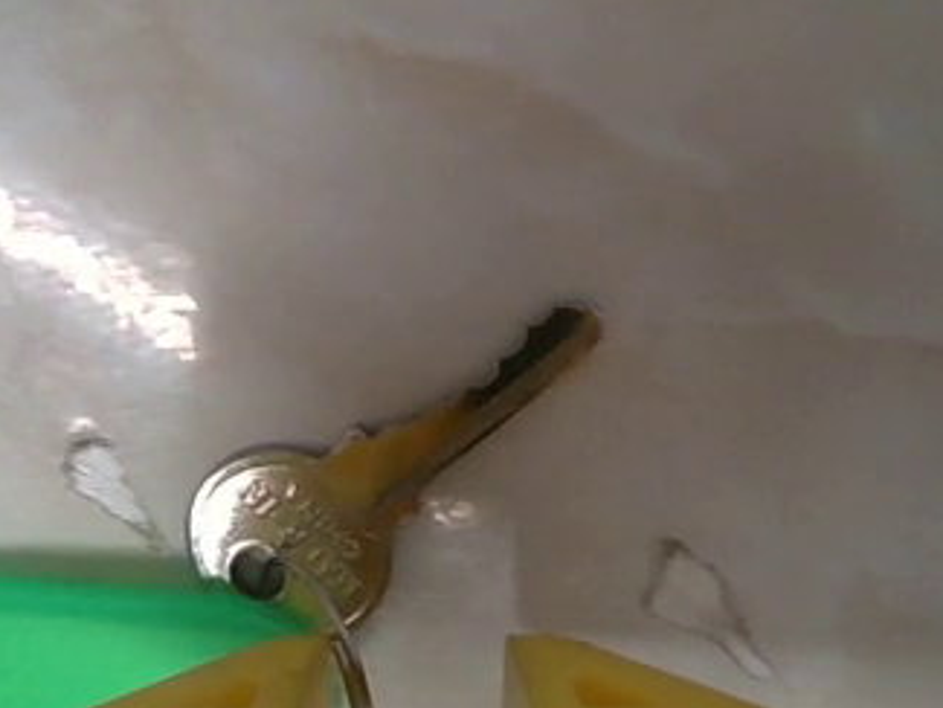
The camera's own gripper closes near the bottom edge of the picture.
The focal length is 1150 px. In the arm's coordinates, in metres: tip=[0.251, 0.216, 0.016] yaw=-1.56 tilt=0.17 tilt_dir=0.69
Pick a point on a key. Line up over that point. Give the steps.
Key: at (372, 483)
Going straight down, the gripper lands at: (429, 623)
Offset right in the image ≈ -0.005 m
Offset up in the image ≈ 0.015 m
Image right, in the arm's axes = (cos(yaw), sin(yaw)) = (cos(-1.56), sin(-1.56)) = (0.011, -1.000)
Image up, in the arm's axes = (-sin(yaw), cos(yaw)) = (1.000, 0.011)
Move = offset right · image right + offset up · image up = -0.005 · (0.011, -1.000) + 0.015 · (1.000, 0.011) = (0.015, 0.005) m
Target = tip + move = (0.251, 0.216) + (0.015, 0.005) = (0.266, 0.221) m
Length of the move = √(0.015² + 0.005²) = 0.016 m
Already lined up (within 0.02 m)? 0.016 < 0.02, so yes
